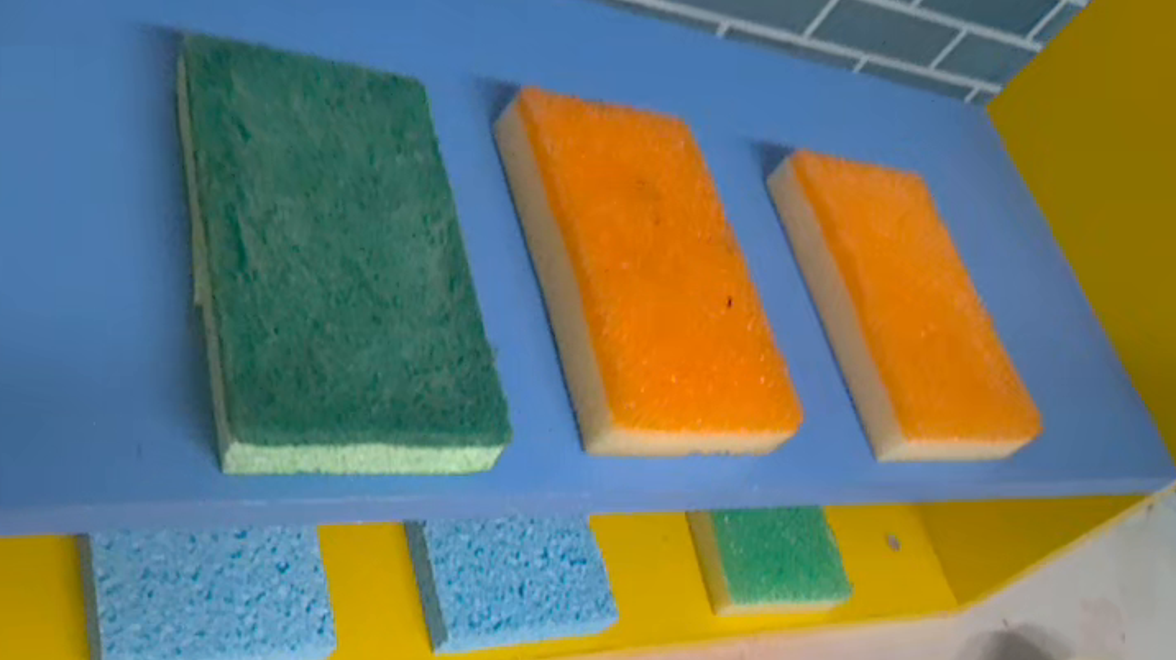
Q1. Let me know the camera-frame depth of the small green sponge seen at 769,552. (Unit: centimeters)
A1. That's 49.5 centimeters.

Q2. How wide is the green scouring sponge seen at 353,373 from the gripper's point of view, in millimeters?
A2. Approximately 71 millimeters.

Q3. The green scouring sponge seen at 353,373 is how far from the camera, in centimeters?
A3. I'd say 26.7 centimeters.

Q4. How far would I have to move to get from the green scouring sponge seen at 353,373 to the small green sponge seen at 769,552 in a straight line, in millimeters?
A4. The distance is about 276 millimeters.

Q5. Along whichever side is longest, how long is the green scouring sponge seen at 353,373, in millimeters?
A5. Roughly 116 millimeters.

